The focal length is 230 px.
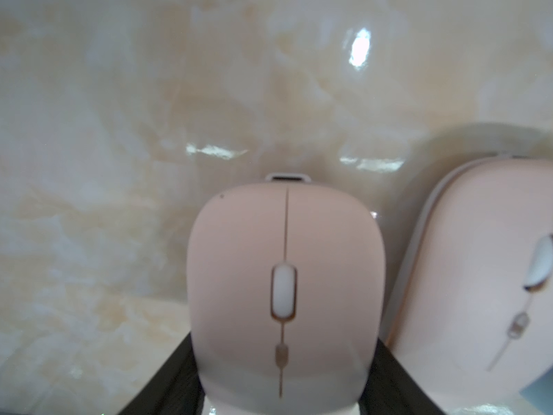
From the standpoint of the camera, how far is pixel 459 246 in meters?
0.07

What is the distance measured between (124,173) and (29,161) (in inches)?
1.34

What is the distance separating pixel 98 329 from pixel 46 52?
0.11m

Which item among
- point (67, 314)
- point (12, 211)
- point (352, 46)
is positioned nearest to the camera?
point (352, 46)

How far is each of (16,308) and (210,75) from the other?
5.65 inches

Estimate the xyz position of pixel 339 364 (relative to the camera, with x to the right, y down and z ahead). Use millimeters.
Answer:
(18, 42, 67)

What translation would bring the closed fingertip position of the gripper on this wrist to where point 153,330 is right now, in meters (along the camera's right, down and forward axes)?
(-0.063, 0.008, 0.021)

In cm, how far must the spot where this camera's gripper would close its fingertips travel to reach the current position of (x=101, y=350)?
10.3

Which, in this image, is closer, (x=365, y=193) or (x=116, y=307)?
(x=365, y=193)

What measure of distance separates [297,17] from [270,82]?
16 millimetres

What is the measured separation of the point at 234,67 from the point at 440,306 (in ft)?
0.30

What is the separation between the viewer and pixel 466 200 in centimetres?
6.2

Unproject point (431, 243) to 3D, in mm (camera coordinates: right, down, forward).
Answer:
(46, 10, 67)

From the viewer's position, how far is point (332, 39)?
6.2 centimetres

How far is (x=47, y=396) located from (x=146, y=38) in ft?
0.68

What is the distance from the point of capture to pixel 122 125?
0.08m

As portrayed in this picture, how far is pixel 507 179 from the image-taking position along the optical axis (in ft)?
0.20

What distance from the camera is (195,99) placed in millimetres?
71

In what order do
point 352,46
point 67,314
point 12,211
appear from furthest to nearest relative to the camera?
1. point 67,314
2. point 12,211
3. point 352,46

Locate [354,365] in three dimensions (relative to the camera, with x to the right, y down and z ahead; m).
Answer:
(0.023, 0.043, 0.068)

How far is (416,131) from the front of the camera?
0.229ft

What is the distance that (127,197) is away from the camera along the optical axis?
0.09m

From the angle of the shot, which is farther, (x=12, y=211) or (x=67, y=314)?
(x=67, y=314)

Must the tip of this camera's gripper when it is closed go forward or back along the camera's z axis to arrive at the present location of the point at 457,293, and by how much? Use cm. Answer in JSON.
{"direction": "back", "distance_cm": 2.9}

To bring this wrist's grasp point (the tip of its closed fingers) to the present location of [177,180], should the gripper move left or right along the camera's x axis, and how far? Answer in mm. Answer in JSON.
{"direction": "left", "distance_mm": 38}

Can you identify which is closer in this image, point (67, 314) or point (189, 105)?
point (189, 105)

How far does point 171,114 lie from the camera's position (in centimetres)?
7.3
